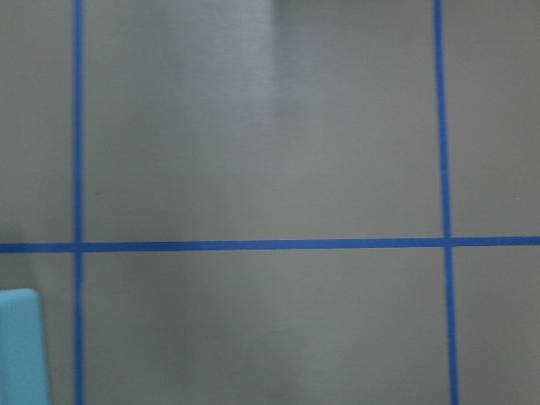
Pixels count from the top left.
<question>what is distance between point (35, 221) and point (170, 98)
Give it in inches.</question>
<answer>7.4</answer>
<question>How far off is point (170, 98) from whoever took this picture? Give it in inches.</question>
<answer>16.5</answer>
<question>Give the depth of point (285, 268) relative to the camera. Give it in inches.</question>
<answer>16.7</answer>
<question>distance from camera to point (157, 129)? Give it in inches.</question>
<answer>16.4</answer>
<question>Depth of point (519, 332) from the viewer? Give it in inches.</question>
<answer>17.2</answer>
